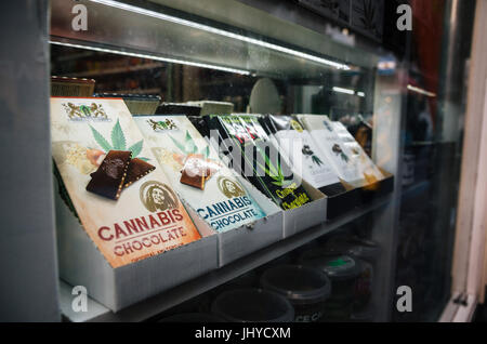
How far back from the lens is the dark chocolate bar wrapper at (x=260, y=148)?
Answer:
It's roughly 509 mm from the lens.
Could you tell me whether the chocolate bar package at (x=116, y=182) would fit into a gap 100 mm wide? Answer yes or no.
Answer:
Yes.
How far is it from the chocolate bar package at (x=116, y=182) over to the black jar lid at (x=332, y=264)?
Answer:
~423 mm
